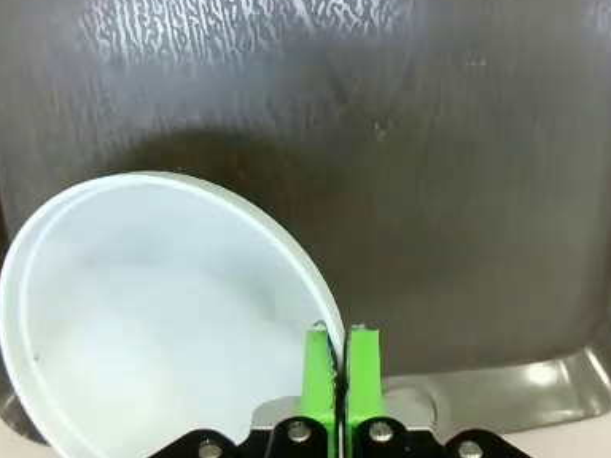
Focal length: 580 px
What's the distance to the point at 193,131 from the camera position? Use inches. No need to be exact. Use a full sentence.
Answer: The point at 193,131 has a depth from the camera of 8 inches.
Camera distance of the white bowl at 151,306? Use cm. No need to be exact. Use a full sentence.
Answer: From the viewpoint of this photo, the white bowl at 151,306 is 17 centimeters away.
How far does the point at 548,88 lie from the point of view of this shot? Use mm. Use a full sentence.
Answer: The z-distance from the camera to the point at 548,88 is 194 millimeters.
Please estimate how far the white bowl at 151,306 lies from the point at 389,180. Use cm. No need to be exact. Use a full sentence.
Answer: In the real scene, the white bowl at 151,306 and the point at 389,180 are separated by 9 centimeters, point to point.
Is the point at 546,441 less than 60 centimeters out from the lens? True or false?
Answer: True.
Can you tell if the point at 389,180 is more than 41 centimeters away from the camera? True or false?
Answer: False.
